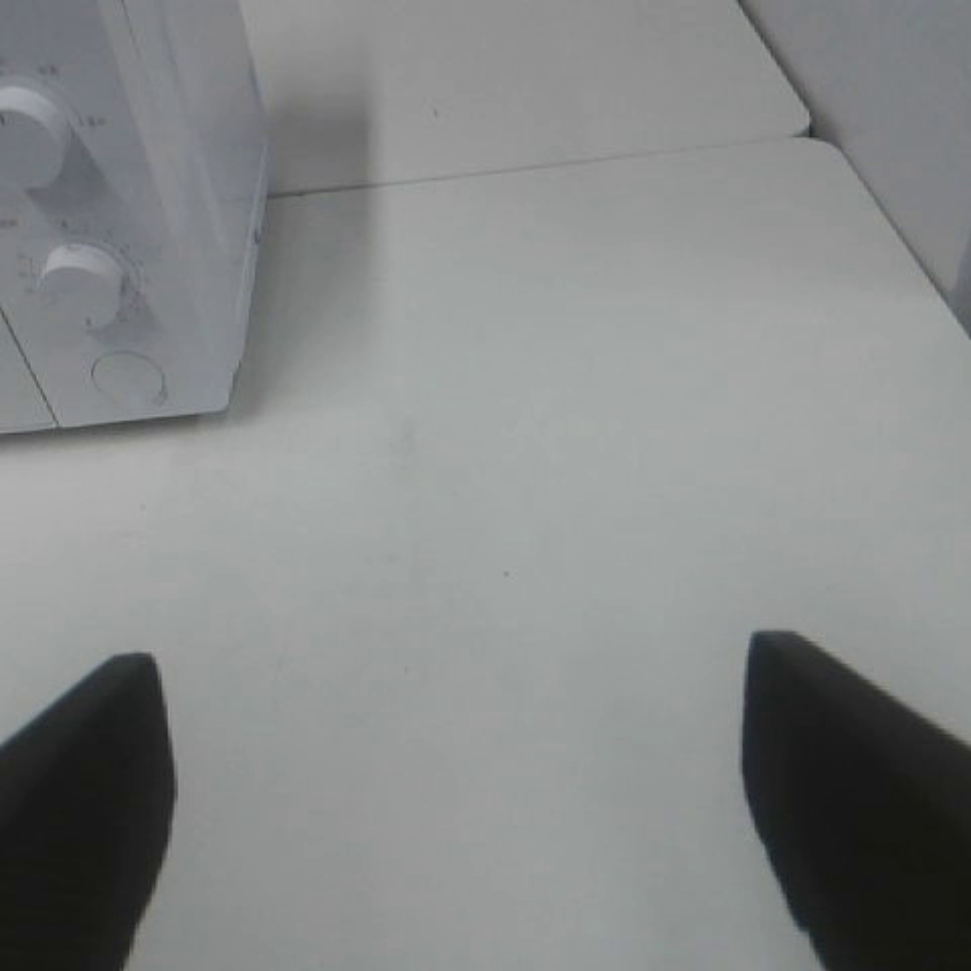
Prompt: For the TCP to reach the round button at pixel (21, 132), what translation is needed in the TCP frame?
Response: Left: 6.2 in, up: 1.8 in, forward: 12.8 in

